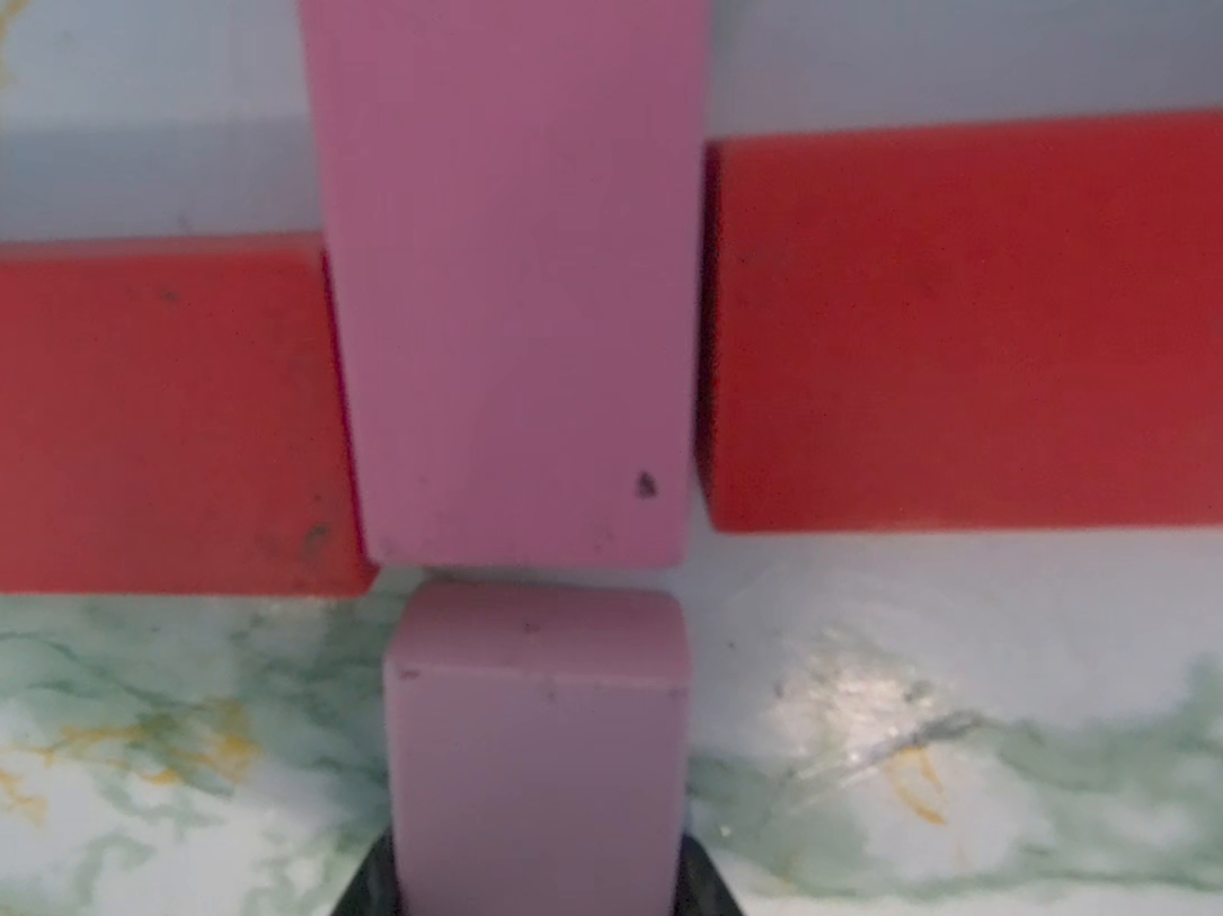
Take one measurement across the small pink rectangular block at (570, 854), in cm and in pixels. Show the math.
Real size: about 2.9 cm
Opposite edges: (396, 846), (676, 860)
Apparent size = sqrt((676 - 396)^2 + (860 - 846)^2) = 280 px
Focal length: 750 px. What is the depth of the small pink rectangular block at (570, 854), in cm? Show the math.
Depth = focal length * real size / apparent size = 750 * 2.9 / 280 = 7.8 cm
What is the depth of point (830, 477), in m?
0.062
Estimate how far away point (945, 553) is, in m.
0.080
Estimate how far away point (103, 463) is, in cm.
6.7
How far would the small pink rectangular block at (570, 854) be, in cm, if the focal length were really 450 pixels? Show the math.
Depth = focal length * real size / apparent size = 450 * 2.9 / 280 = 4.7 cm
